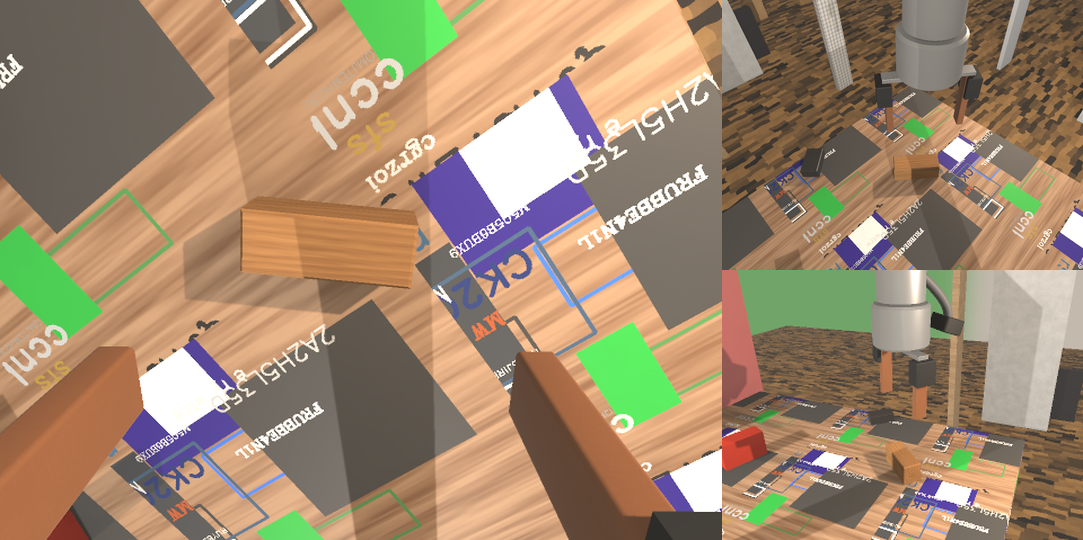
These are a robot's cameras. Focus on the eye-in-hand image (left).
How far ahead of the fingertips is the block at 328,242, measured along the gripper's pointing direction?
Approx. 10.4 cm
